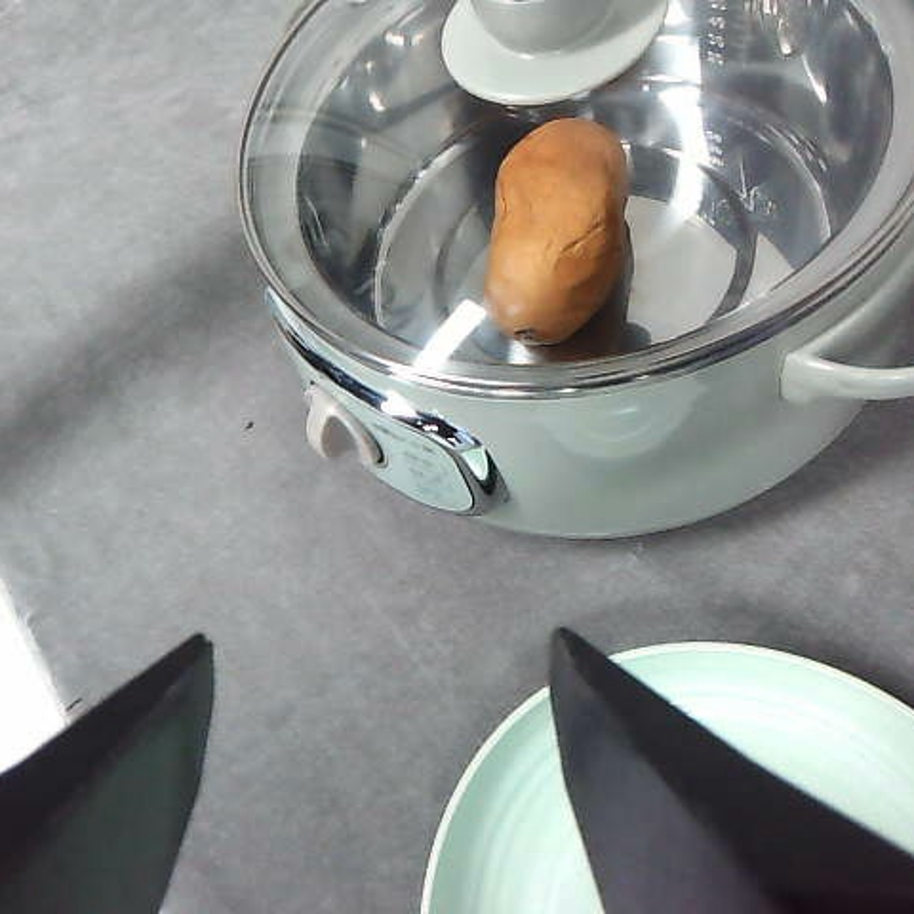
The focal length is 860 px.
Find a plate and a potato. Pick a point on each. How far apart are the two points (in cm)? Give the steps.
Plate: pixel (507, 855), depth ≈ 31.6 cm
Potato: pixel (558, 248), depth ≈ 31.9 cm
Difference across the image ≈ 22.4 cm
Depth difference = 31.9 - 31.6 = 0.3 cm
Distance = √(difference across the image² + depth difference²) = √(22.4² + 0.3²) = 22.4 cm
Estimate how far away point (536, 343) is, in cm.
34.4
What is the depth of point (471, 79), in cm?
27.5
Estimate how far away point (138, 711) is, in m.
0.099
